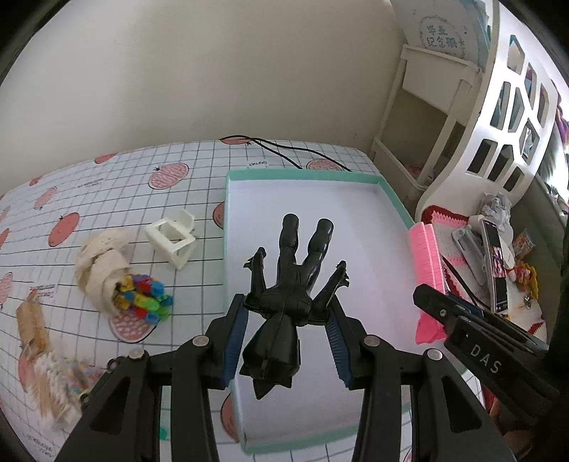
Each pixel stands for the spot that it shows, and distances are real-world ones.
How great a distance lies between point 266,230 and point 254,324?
0.10 metres

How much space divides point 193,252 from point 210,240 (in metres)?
0.02

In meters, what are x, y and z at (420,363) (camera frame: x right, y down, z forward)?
(0.051, 0.044, 0.060)

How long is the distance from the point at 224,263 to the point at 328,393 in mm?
149

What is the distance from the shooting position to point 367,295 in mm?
180

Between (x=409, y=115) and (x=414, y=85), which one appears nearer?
(x=414, y=85)

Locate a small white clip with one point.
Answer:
(173, 238)

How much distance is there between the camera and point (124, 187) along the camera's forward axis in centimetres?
30.7

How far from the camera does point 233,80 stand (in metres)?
0.35

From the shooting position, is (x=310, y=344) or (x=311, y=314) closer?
(x=311, y=314)

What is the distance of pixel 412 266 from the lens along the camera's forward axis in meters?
0.20

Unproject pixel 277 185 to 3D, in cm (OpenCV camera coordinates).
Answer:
(-0.6, -7.9, 28.4)

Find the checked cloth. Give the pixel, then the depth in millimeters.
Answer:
(106, 199), 290 millimeters

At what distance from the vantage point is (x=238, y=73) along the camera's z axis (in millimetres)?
342

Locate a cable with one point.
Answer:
(287, 147)

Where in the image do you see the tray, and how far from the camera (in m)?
[356, 182], 0.278 m

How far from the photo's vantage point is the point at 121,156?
0.40 m

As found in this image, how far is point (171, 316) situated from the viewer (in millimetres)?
172

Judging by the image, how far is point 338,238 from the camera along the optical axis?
0.22m

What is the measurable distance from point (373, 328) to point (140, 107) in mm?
632

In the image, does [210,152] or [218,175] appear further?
[210,152]

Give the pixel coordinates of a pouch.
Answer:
(103, 263)
